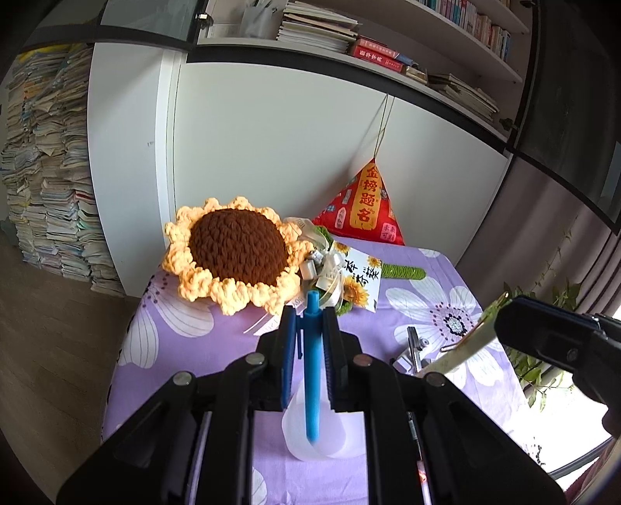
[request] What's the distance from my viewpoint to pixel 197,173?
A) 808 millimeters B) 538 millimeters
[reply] B) 538 millimeters
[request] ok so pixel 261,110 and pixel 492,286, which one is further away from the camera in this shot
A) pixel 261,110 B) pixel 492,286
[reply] B) pixel 492,286
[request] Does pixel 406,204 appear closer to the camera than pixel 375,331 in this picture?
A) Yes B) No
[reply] B) No
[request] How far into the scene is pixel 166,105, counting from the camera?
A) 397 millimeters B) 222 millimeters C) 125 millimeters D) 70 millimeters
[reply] A) 397 millimeters
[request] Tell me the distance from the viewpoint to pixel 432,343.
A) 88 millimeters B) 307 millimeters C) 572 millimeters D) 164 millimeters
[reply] B) 307 millimeters
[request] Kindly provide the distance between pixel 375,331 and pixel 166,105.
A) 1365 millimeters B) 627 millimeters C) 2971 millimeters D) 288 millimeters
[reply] B) 627 millimeters
